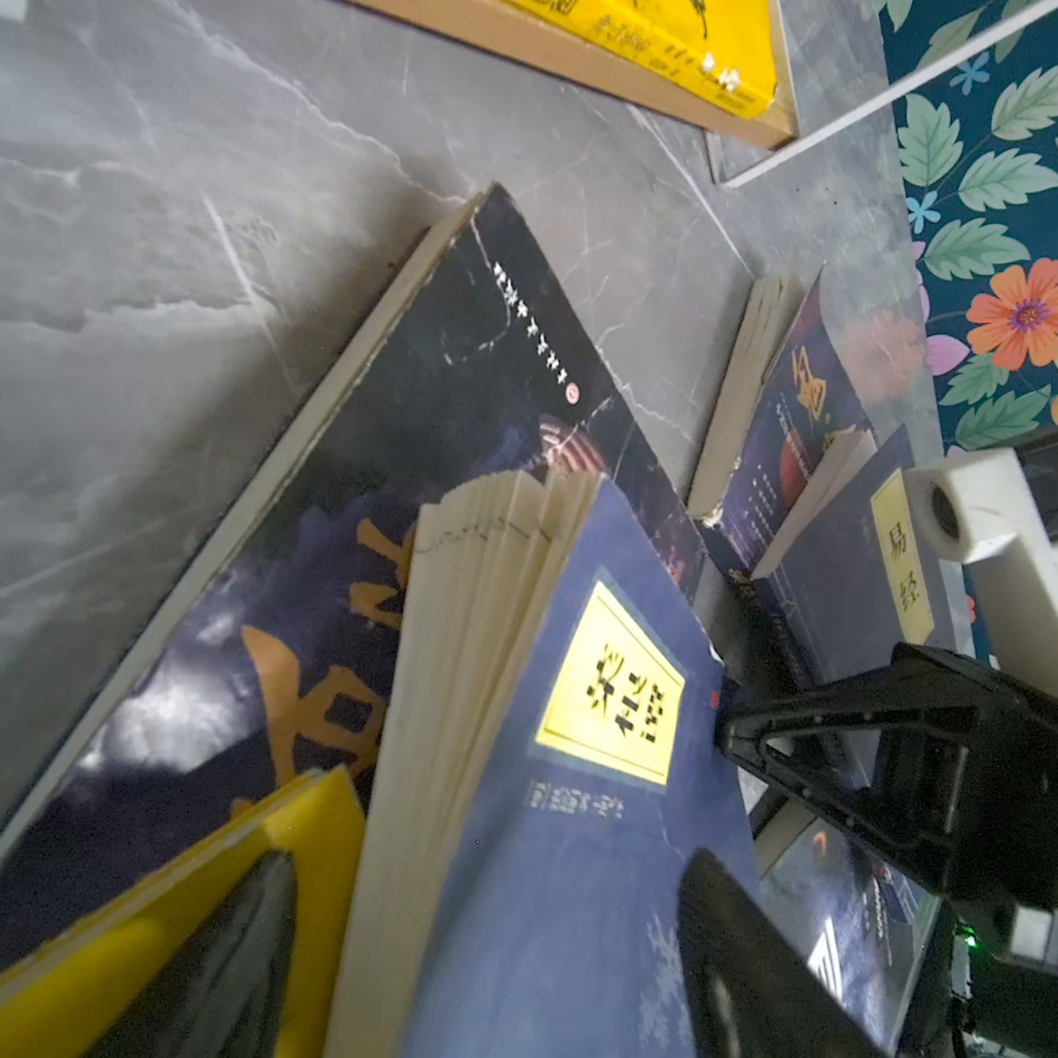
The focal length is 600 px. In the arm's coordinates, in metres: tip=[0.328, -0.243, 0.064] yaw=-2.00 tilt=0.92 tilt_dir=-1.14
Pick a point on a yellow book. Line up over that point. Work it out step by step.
Yellow book: at (701, 42)
Going straight down, the gripper lands at: (470, 885)
Error right in the image ≈ 0.079 m
Error up in the image ≈ 0.201 m
Image right, in the arm's axes = (cos(yaw), sin(yaw)) = (cos(-2.00), sin(-2.00)) = (-0.416, -0.909)
Image up, in the arm's axes = (-sin(yaw), cos(yaw)) = (0.909, -0.416)
Move = error right × image right + error up × image up = 0.079 × (-0.416, -0.909) + 0.201 × (0.909, -0.416) = (0.150, -0.155) m
New position = tip + move = (0.328, -0.243) + (0.150, -0.155) = (0.478, -0.398) m
Length of the move = √(0.150² + (-0.155)²) = 0.216 m
Already lined up (within 0.02 m)? 0.216 ≥ 0.02, so no
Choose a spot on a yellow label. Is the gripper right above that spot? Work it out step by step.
Yellow label: at (611, 710)
Going straight down, the gripper lands at: (470, 885)
Error right in the image ≈ 0.052 m
Error up in the image ≈ 0.023 m
Image right, in the arm's axes = (cos(yaw), sin(yaw)) = (cos(-2.00), sin(-2.00)) = (-0.416, -0.909)
Image up, in the arm's axes = (-sin(yaw), cos(yaw)) = (0.909, -0.416)
Move = error right × image right + error up × image up = 0.052 × (-0.416, -0.909) + 0.023 × (0.909, -0.416) = (-0.001, -0.057) m
New position = tip + move = (0.328, -0.243) + (-0.001, -0.057) = (0.327, -0.300) m
Length of the move = √((-0.001)² + (-0.057)²) = 0.057 m
Lined up (within 0.02 m)? 0.057 ≥ 0.02, so no
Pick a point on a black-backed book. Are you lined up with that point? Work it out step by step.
Black-backed book: at (468, 386)
Going straight down, the gripper lands at: (470, 885)
Error right in the image ≈ 0.018 m
Error up in the image ≈ 0.094 m
Image right, in the arm's axes = (cos(yaw), sin(yaw)) = (cos(-2.00), sin(-2.00)) = (-0.416, -0.909)
Image up, in the arm's axes = (-sin(yaw), cos(yaw)) = (0.909, -0.416)
Move = error right × image right + error up × image up = 0.018 × (-0.416, -0.909) + 0.094 × (0.909, -0.416) = (0.078, -0.055) m
New position = tip + move = (0.328, -0.243) + (0.078, -0.055) = (0.406, -0.298) m
Length of the move = √(0.078² + (-0.055)²) = 0.095 m
Lined up (within 0.02 m)? 0.095 ≥ 0.02, so no
